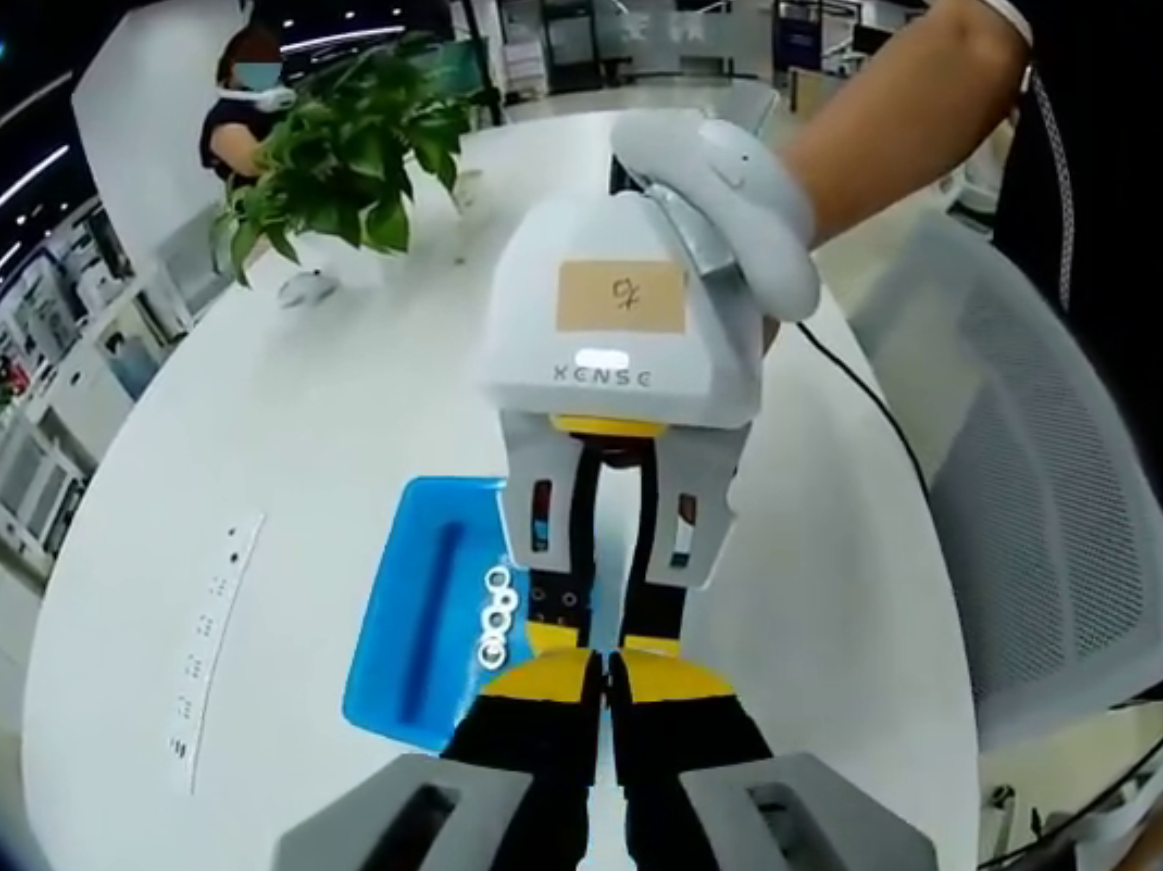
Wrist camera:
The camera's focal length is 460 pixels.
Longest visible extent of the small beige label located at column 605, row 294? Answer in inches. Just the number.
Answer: 1.0
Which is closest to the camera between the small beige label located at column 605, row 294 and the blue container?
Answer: small beige label
